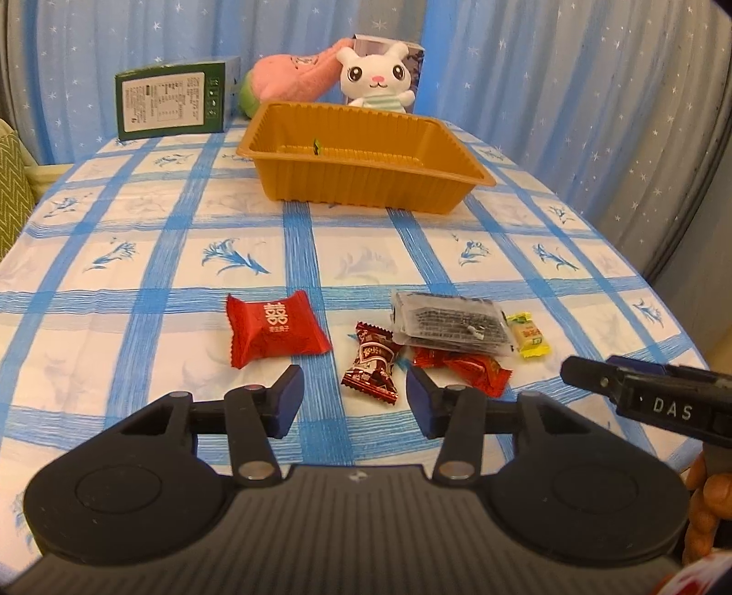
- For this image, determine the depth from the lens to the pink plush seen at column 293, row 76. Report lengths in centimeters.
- 54.0 centimeters
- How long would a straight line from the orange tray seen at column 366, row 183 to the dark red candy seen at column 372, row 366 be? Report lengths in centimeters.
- 21.5 centimeters
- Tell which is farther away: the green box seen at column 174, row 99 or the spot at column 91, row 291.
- The green box seen at column 174, row 99
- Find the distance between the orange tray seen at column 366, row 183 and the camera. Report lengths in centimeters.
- 34.7 centimeters
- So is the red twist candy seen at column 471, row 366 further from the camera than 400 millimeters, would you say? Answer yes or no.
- No
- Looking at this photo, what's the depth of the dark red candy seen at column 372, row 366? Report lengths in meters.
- 0.202 meters
